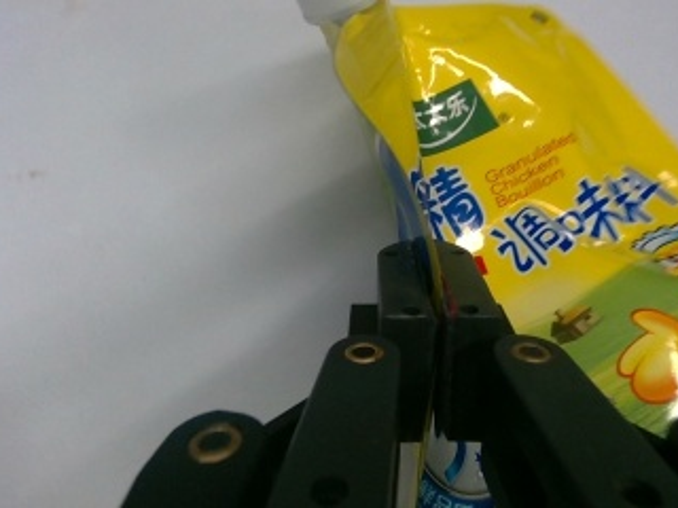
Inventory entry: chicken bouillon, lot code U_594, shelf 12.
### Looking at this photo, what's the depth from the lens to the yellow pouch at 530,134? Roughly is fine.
~13 cm

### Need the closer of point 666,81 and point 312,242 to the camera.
point 312,242

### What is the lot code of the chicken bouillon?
The lot code is U_594.

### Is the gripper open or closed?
Closed, pinching the packet's edge

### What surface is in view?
A plain whitish surface

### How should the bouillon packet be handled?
Grip it gently but firmly by its edge so the flexible packaging isn't punctured or squeezed.

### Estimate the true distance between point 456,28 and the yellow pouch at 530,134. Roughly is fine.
~4 cm

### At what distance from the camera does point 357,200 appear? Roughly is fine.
~13 cm

